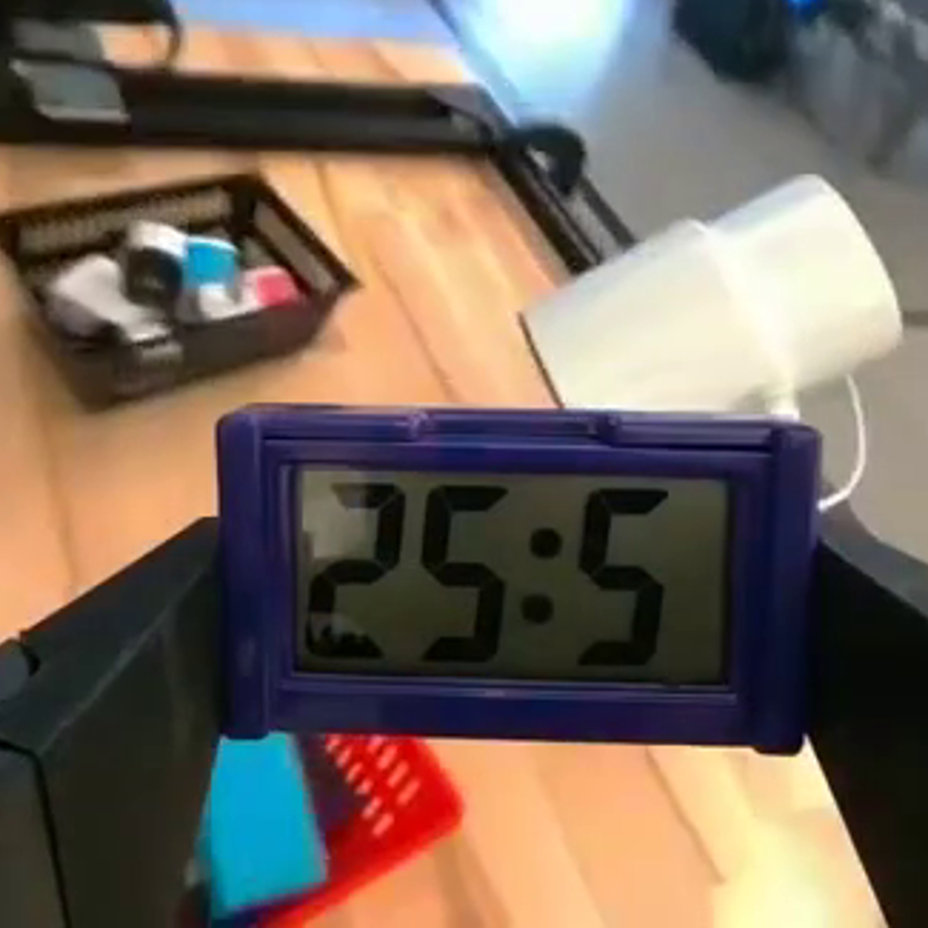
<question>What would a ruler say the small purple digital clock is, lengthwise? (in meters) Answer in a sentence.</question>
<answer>The longest visible dimension of the small purple digital clock is 0.06 m.</answer>
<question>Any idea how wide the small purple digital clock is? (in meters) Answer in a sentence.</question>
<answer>A grasp on the small purple digital clock requires a jaw opening of about 0.03 m.</answer>
